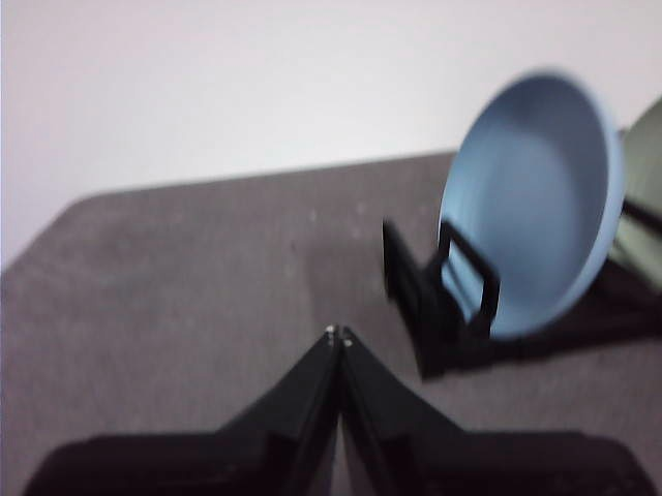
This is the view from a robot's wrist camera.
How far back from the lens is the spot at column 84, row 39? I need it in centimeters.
The depth is 66.4 cm.
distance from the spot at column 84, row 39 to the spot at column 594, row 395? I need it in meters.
They're about 0.746 m apart.
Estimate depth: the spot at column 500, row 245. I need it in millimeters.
387 mm from the camera.
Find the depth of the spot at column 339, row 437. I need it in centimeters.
I'd say 29.7 cm.
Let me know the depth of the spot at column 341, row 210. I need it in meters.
About 0.617 m from the camera.
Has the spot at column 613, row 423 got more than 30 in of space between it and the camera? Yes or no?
no
